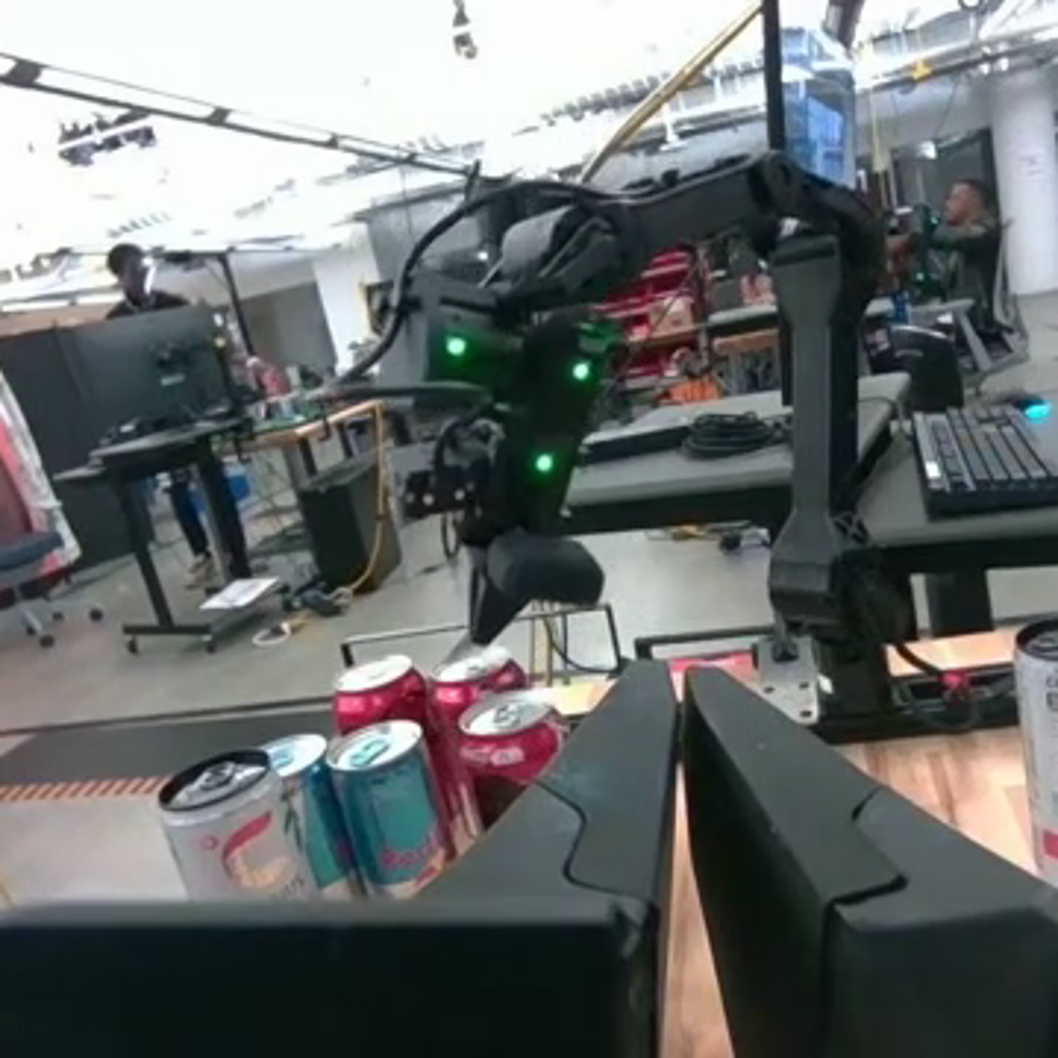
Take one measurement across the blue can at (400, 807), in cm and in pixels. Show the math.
Real size ≈ 4.7 cm
Opposite edges: (344, 823), (432, 799)
Apparent size = √((432 - 344)² + (823 - 799)²) = 91 px
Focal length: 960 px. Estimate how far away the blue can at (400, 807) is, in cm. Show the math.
Distance from the camera = focal length × real size / apparent size = 960 × 4.7 / 91 = 49.6 cm
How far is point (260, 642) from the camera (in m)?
4.134
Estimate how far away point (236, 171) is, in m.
5.296
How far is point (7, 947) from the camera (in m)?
0.034
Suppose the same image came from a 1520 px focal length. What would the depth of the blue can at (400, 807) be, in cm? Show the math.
Distance from the camera = focal length × real size / apparent size = 1520 × 4.7 / 91 = 78.5 cm
